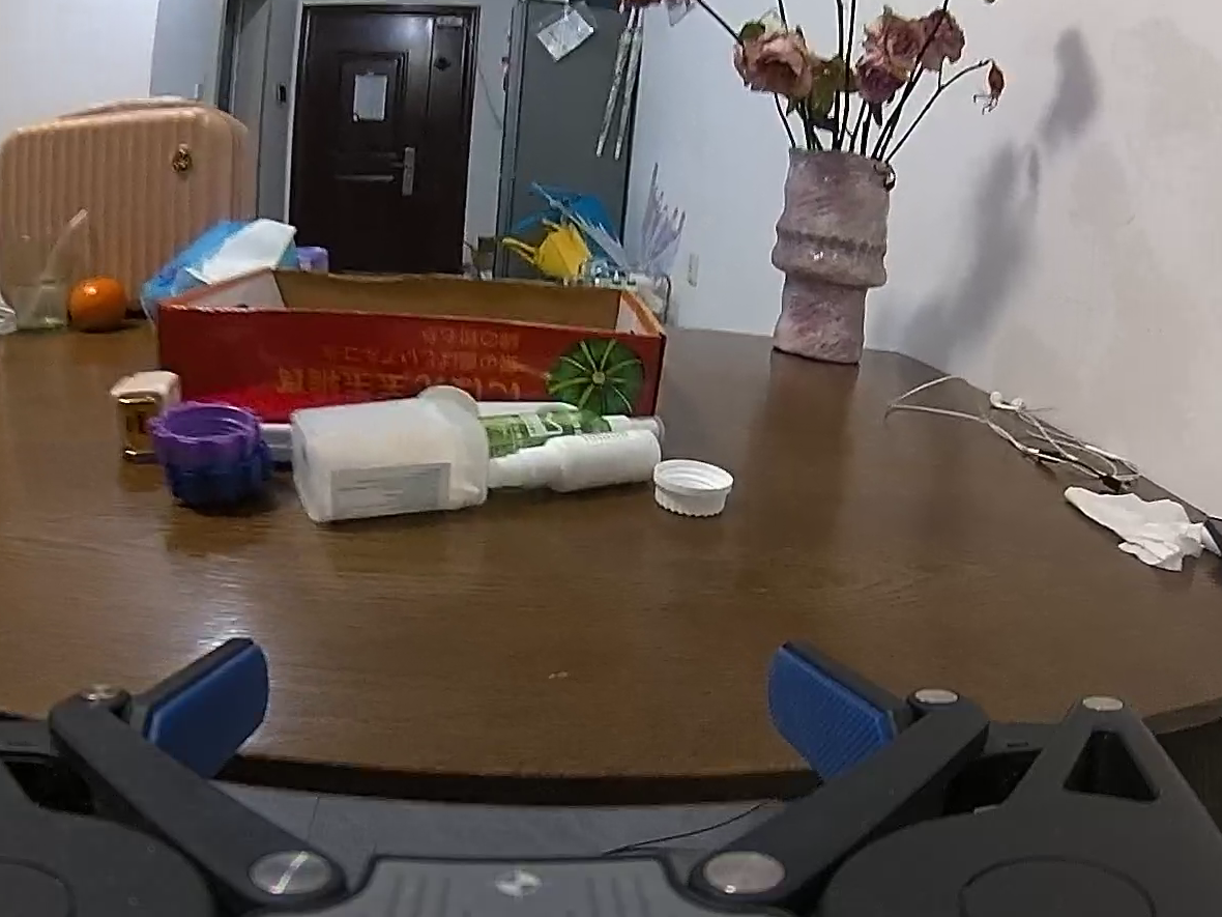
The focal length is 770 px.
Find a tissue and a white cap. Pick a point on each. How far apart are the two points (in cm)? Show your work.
Tissue: at (1143, 529), depth ≈ 38.2 cm
White cap: at (691, 487), depth ≈ 38.5 cm
Offset across the image ≈ 32.3 cm
Depth offset = 38.5 - 38.2 = 0.3 cm
Total distance = sqrt(offset across the image^2 + depth offset^2) = sqrt(32.3^2 + 0.3^2) = 32.3 cm
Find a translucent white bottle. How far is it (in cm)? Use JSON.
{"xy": [389, 465], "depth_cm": 34.2}
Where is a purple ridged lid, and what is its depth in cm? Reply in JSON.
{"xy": [209, 451], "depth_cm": 33.6}
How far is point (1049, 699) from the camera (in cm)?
23.7
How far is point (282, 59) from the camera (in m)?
4.271
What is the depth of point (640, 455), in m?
0.408
